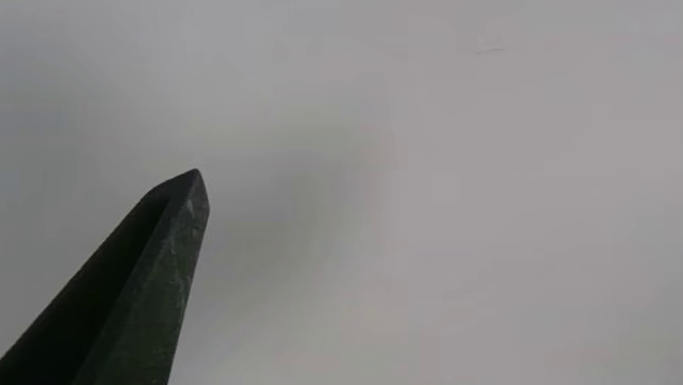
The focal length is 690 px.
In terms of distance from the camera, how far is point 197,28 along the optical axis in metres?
0.317

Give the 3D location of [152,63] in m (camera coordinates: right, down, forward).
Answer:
(-0.082, -0.057, 0.316)

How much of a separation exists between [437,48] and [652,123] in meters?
0.099

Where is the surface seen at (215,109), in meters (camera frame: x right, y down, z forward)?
(-0.054, -0.036, 0.309)

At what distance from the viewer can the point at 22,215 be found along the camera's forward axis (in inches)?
12.23

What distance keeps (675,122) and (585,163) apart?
1.70 inches

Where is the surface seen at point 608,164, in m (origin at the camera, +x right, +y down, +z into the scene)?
(0.114, -0.012, 0.284)

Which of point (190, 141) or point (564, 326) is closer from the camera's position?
point (564, 326)

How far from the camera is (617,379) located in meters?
0.269

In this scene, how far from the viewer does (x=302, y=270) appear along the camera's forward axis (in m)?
0.292

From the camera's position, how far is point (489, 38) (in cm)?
30.0

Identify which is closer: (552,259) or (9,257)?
(552,259)

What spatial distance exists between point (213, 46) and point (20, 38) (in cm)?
8.8

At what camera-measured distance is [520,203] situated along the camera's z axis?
28.6 centimetres

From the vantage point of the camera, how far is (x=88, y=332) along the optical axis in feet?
0.286

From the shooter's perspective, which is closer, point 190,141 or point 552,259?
point 552,259

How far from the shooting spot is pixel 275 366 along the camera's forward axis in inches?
11.28

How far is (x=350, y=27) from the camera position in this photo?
309mm

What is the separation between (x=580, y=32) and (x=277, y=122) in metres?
0.138

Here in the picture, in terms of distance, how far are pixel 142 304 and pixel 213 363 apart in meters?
0.206

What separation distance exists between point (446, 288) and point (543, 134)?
7.8cm
